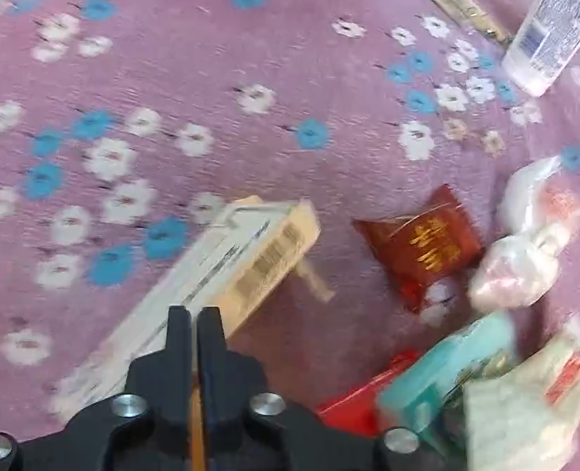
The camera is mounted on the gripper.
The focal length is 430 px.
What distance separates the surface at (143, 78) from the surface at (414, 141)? about 16.3 cm
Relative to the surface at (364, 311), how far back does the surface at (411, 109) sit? about 5.8 cm
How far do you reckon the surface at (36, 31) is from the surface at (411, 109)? about 25.4 cm
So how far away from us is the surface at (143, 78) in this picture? about 22.9 cm
